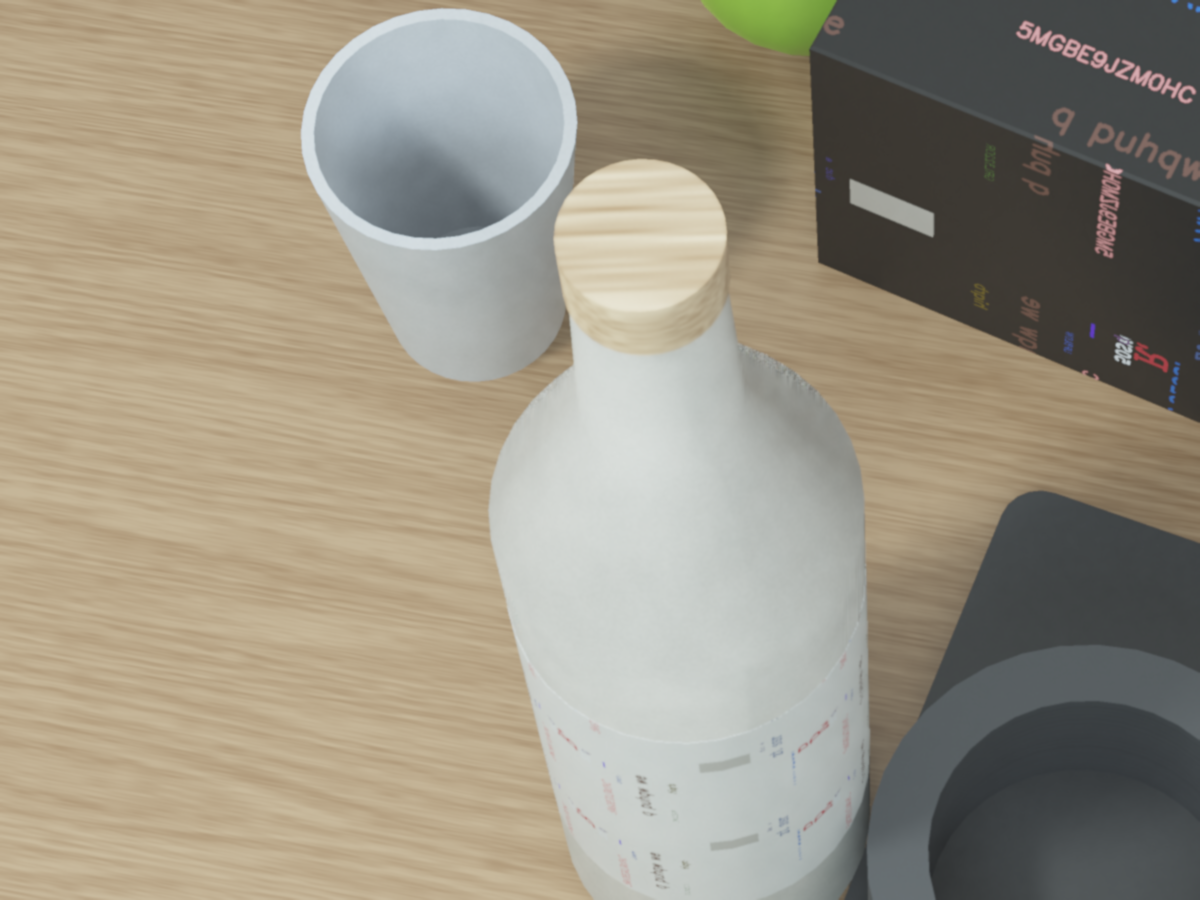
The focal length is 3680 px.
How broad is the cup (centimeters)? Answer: Roughly 6.3 centimeters
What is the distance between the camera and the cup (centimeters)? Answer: Roughly 95.9 centimeters
